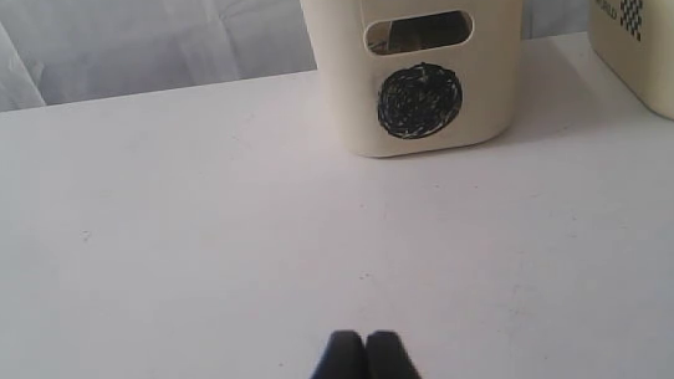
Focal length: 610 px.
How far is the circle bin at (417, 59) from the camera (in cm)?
46.9
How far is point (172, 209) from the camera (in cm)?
50.1
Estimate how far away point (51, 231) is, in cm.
49.8
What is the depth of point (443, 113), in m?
0.481
